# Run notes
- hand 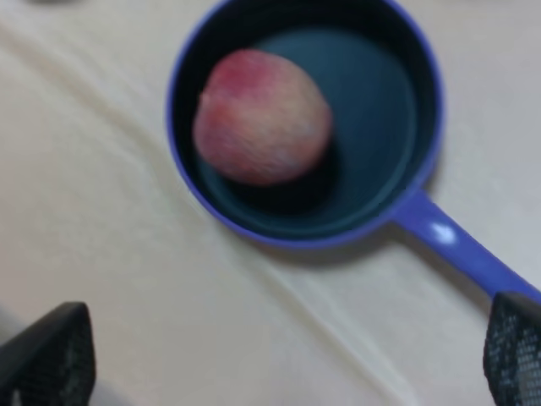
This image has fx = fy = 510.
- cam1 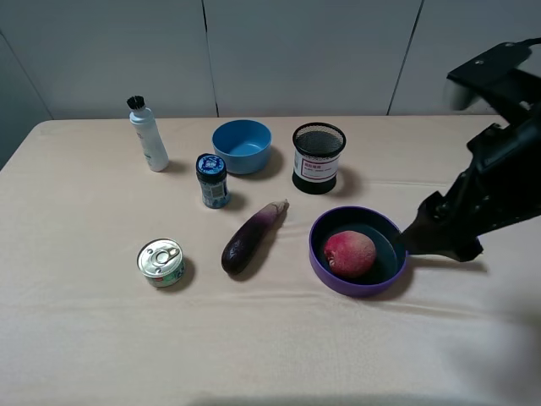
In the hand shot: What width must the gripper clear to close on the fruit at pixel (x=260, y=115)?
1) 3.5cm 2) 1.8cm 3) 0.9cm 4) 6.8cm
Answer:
4)
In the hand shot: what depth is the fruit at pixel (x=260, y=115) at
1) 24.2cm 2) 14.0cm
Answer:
1)
